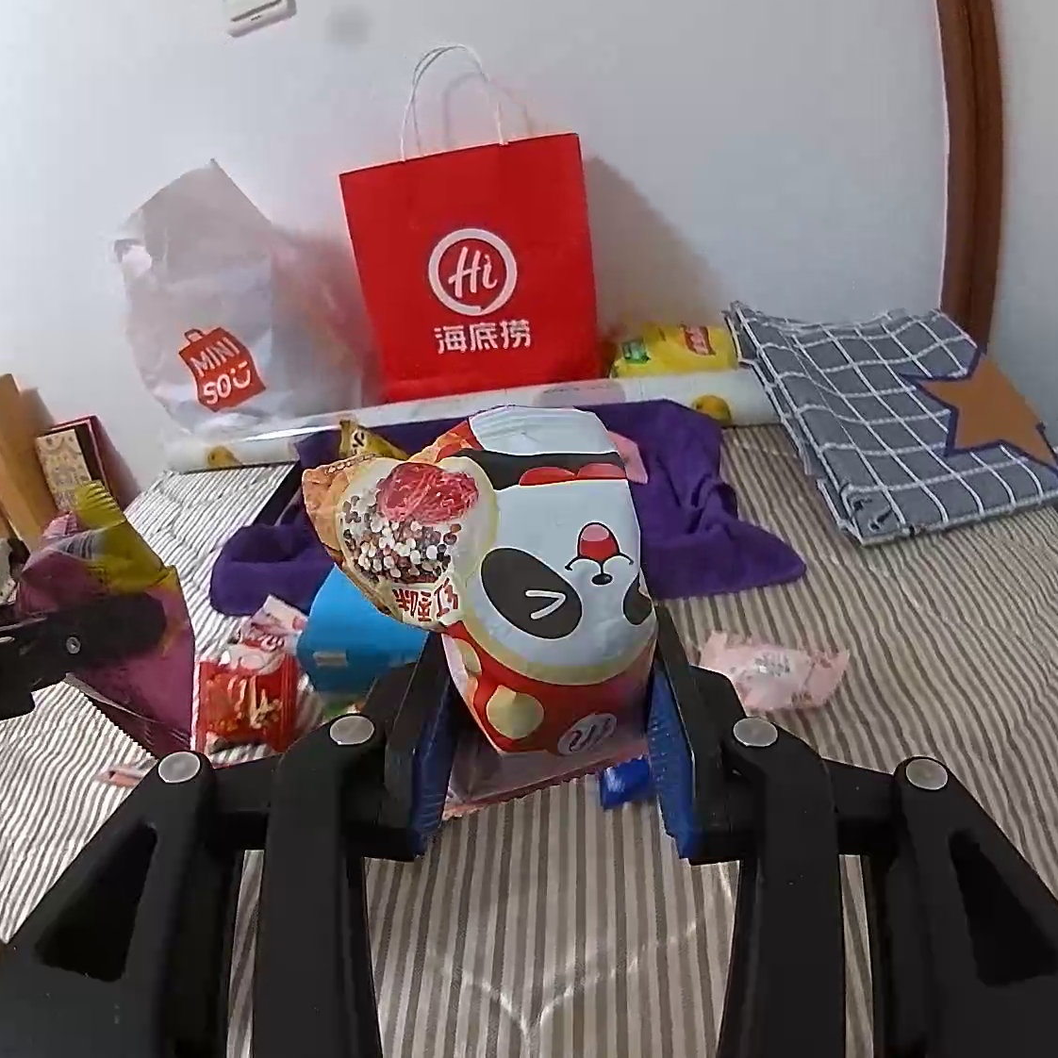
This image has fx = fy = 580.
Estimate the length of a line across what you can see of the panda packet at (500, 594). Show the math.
Real size ≈ 5.9 cm
Edge pixels: (447, 432), (554, 756)
Size in pixels = √((554 − 447)² + (756 − 432)²) = 341 px
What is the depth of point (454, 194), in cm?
47.5
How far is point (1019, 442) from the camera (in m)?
0.387
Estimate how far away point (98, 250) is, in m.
0.586
